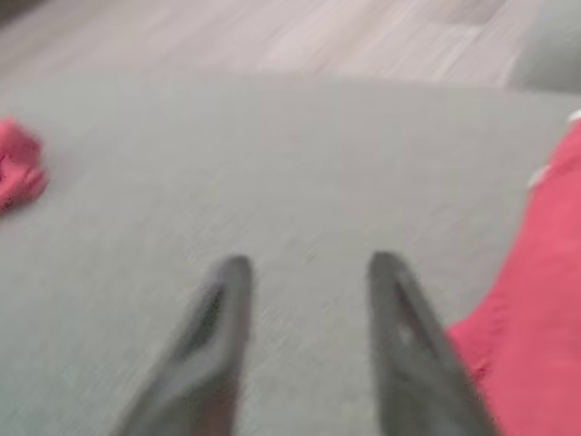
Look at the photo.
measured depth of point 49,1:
205 cm
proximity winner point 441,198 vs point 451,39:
point 441,198
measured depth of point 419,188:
30 cm
